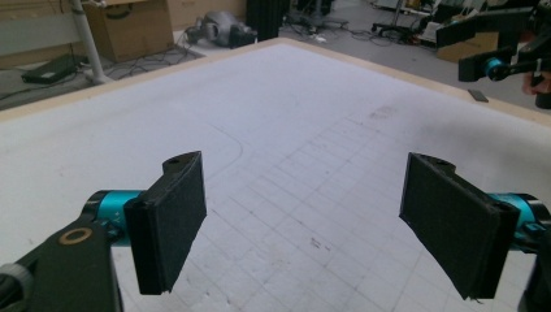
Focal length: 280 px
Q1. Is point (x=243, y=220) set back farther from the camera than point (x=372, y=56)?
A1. No

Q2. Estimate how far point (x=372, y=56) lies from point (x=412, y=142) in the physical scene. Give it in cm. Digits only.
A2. 261.1

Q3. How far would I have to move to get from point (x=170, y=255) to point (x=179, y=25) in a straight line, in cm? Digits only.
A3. 303.6

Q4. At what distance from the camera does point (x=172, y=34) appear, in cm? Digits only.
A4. 236.8

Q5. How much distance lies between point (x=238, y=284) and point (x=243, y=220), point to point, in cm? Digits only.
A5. 5.3

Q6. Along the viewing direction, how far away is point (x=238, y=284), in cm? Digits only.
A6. 18.3

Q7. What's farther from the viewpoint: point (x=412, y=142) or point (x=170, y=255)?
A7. point (x=412, y=142)

